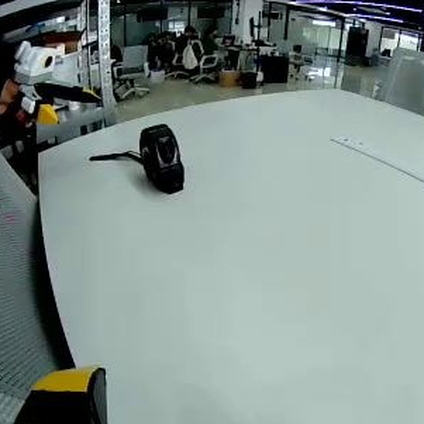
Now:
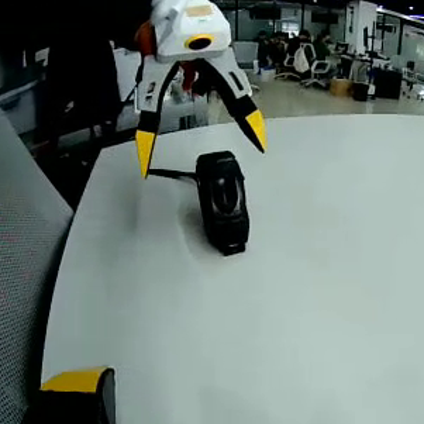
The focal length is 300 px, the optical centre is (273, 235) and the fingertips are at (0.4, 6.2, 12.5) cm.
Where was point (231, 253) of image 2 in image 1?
[174, 192]
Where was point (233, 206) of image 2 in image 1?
[172, 157]
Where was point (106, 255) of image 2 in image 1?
[78, 211]
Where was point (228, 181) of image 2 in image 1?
[169, 139]
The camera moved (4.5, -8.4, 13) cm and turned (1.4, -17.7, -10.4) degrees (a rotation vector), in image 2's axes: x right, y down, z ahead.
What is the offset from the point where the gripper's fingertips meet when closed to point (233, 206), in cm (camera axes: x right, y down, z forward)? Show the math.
In image 1: (172, 157)
Lens distortion: too large to triangulate
Depth by eye ~ 29.6 cm
Right of the camera = (x - centre x) * depth / focal length = (233 - 273) * 29.6 / 300 = -3.9 cm
Down from the camera = (y - centre y) * depth / focal length = (206 - 235) * 29.6 / 300 = -2.9 cm
From the fingertips = (right, down, depth) - fingertips = (-3.9, -2.9, 29.6) - (0.4, 6.2, 12.5) = (-4.3, -9.1, 17.1) cm
Is that point where the fingertips would close? no
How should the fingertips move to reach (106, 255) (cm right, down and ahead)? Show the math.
In image 1: (78, 211)
Lens distortion: too large to triangulate
Depth by eye ~ 30.3 cm
Right of the camera ~ -19.1 cm
Down from the camera ~ 2.3 cm
From the fingertips = (right, down, depth) - fingertips = (-19.1, 2.3, 30.3) - (0.4, 6.2, 12.5) = (-19.5, -3.9, 17.8) cm
Is that point where the fingertips would close? no
